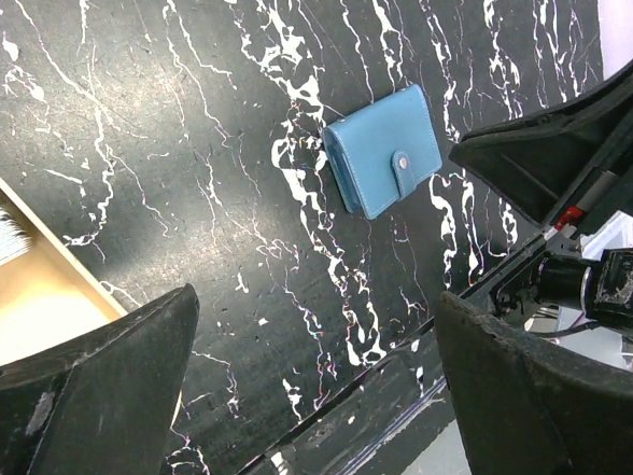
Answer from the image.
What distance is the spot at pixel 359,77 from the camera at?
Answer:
Approx. 34.0 cm.
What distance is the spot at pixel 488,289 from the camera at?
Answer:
Approx. 47.3 cm.
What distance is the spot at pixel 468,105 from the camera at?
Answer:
Approx. 42.3 cm.
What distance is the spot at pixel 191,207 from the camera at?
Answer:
Approx. 27.3 cm.
